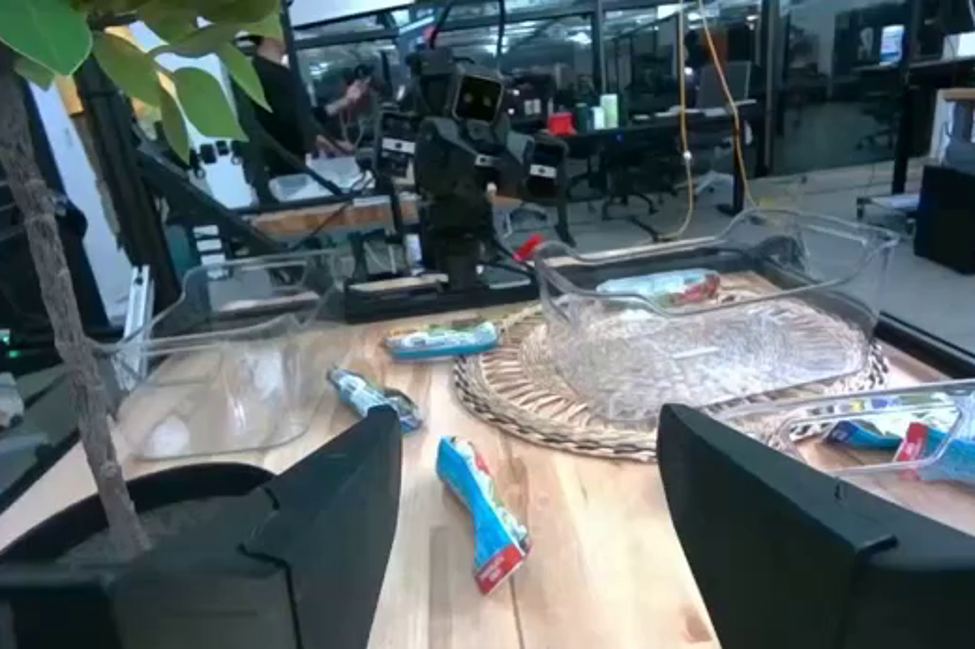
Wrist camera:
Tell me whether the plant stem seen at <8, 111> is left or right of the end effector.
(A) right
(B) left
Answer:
B
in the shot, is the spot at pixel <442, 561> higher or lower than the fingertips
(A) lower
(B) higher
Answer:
A
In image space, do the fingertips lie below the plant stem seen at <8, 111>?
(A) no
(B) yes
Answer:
B
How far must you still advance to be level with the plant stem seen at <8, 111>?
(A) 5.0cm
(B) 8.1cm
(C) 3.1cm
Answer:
B
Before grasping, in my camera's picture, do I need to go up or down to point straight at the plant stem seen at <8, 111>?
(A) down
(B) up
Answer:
B
